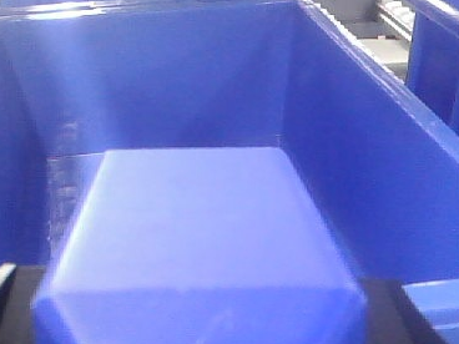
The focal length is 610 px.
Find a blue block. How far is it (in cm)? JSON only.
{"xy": [200, 315], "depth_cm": 7.4}
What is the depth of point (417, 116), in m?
0.447
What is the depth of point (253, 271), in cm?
8.1
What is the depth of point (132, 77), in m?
0.694
